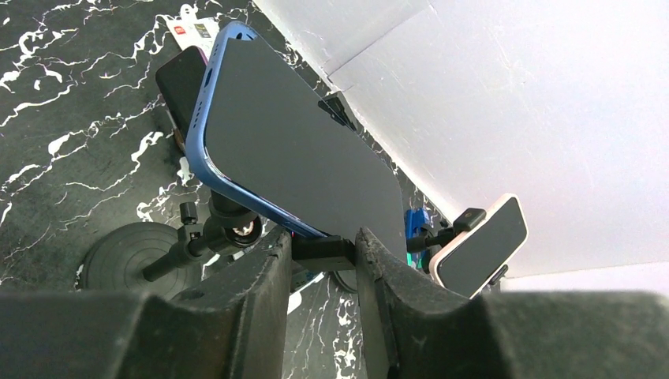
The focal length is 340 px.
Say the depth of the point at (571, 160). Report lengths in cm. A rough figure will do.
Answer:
67 cm
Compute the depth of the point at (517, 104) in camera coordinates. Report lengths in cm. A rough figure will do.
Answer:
62 cm
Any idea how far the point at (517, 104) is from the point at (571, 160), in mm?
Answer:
176 mm
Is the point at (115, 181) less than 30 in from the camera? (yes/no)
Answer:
yes
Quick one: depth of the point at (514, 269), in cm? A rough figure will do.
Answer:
96 cm
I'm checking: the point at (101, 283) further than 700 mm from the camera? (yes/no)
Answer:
no
